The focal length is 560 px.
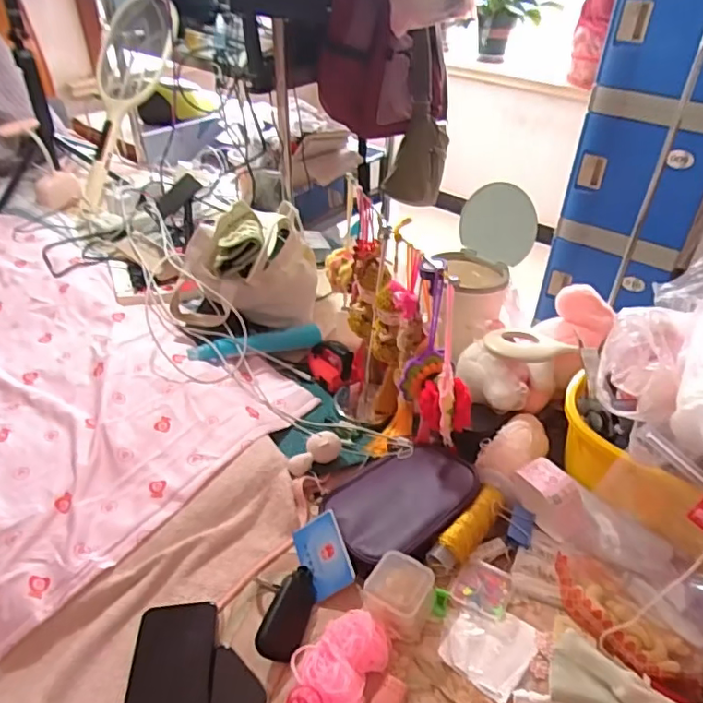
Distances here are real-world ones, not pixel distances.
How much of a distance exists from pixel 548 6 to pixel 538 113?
50.7 cm

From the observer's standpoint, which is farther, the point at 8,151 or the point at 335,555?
the point at 8,151

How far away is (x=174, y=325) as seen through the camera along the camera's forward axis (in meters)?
0.951

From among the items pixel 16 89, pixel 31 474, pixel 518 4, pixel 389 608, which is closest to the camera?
pixel 389 608

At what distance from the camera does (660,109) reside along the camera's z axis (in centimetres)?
135.4

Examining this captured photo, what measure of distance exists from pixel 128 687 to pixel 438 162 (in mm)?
1219

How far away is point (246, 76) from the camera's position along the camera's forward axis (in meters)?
1.184

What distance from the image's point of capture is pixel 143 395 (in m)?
0.790

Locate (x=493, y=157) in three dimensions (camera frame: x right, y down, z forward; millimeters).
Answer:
(620, -850, 2461)

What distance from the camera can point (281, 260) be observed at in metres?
0.896

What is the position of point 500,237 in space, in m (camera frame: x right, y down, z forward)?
(0.225, -0.172, 0.849)

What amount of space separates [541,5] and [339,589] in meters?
2.597

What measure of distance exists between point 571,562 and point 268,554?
0.326m

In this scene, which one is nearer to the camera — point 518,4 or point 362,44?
point 362,44

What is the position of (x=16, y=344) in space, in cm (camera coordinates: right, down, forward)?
(-55.9, -1.2, 93.7)

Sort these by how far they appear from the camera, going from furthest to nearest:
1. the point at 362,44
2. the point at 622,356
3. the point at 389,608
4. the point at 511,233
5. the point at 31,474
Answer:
the point at 362,44 > the point at 511,233 > the point at 31,474 > the point at 622,356 > the point at 389,608

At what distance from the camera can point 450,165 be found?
8.373ft

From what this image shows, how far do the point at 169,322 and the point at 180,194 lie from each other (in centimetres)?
24.9

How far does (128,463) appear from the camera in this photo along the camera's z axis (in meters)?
0.699

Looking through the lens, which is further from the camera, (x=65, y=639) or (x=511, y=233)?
(x=511, y=233)

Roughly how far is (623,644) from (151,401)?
2.035 feet

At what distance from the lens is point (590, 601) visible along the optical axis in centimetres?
54.2

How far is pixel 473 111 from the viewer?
2418mm
